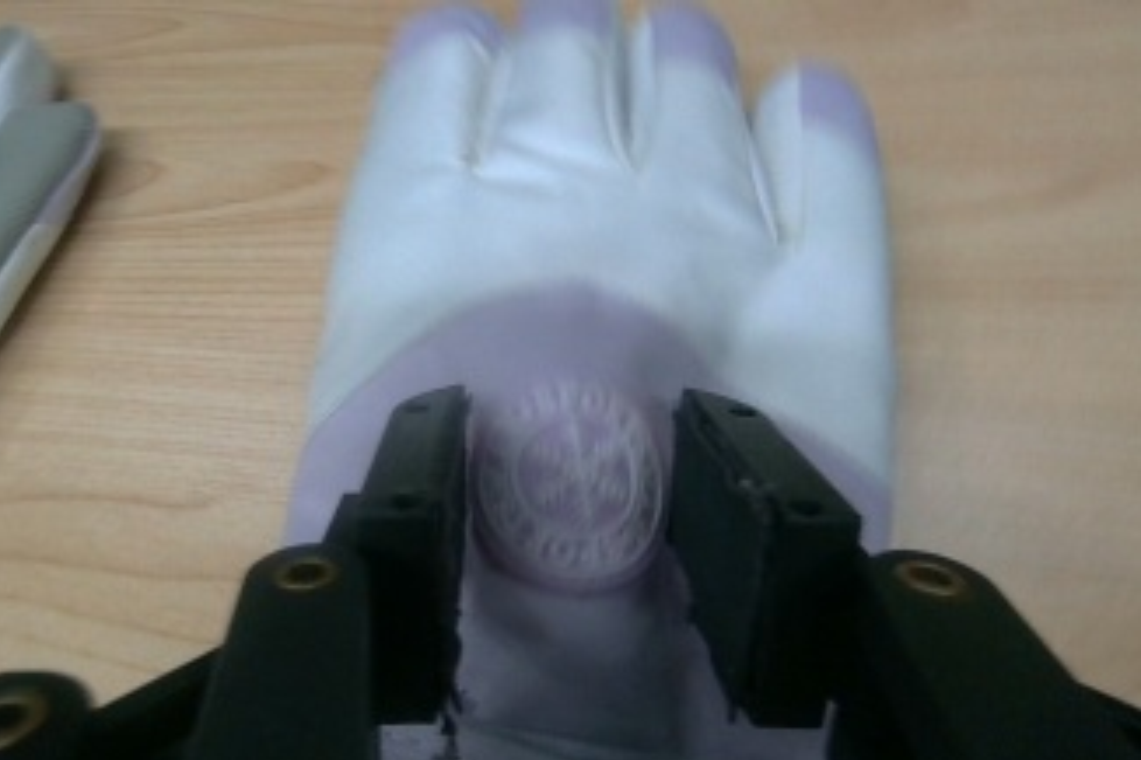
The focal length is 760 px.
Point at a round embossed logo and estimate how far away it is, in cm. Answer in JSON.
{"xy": [565, 464], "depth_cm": 10.3}
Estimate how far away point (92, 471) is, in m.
0.170
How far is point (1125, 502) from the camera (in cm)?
13.6
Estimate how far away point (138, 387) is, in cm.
17.9
